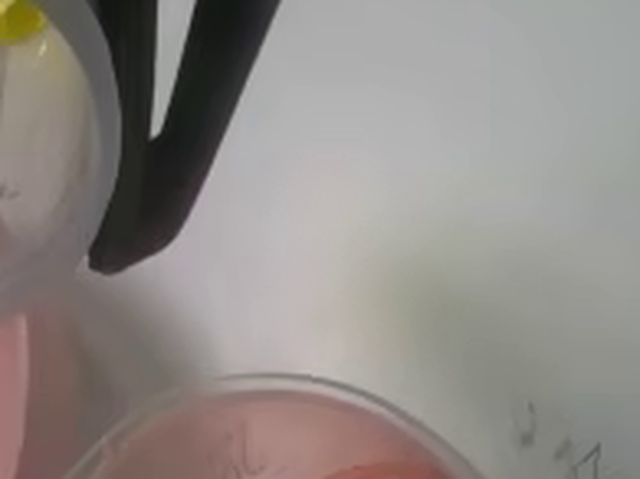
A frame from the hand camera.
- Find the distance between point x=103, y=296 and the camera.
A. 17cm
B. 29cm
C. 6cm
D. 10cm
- B
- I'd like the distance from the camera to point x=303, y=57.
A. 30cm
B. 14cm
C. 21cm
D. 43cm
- A
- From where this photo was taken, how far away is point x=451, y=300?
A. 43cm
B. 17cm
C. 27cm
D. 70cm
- C
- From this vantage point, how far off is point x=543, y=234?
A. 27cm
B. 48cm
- A
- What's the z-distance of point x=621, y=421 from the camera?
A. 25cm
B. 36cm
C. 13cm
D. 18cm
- A
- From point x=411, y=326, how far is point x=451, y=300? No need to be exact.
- 1cm
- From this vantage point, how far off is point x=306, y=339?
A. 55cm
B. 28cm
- B
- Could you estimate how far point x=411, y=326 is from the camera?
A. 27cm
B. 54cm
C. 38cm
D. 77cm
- A
